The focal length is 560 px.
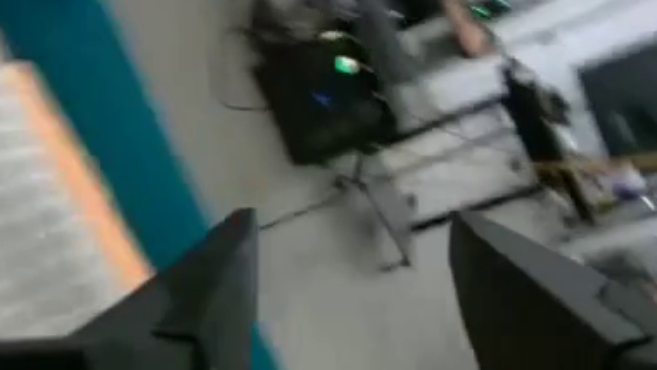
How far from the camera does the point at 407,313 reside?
2.905 m

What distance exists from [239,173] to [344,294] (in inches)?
28.55

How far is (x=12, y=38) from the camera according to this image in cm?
15.8

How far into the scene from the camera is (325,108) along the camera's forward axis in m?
2.342

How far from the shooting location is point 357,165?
274.7 centimetres

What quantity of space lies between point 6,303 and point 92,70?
8.0 centimetres

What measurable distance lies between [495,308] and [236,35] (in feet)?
7.824

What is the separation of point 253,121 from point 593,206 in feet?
4.856

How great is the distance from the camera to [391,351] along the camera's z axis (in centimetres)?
259.1

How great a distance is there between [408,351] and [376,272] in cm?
40.8

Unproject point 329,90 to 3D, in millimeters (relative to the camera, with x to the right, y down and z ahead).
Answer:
(2, -397, 2329)

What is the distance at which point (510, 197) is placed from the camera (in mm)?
2927

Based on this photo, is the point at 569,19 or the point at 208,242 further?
the point at 569,19

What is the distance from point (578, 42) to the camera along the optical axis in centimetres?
297.5

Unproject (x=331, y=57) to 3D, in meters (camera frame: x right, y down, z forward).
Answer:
(0.009, -0.533, 2.313)

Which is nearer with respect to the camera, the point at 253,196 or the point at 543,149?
the point at 253,196

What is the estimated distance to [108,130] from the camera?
6.84 inches

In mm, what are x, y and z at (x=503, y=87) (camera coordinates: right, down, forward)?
(826, -463, 2635)

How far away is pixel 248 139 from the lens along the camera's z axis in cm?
215.0

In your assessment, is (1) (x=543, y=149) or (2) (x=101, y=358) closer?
(2) (x=101, y=358)

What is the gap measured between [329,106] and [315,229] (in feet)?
1.687

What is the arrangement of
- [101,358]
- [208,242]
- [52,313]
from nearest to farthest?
1. [101,358]
2. [208,242]
3. [52,313]

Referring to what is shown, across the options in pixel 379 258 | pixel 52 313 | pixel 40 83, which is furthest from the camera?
pixel 379 258
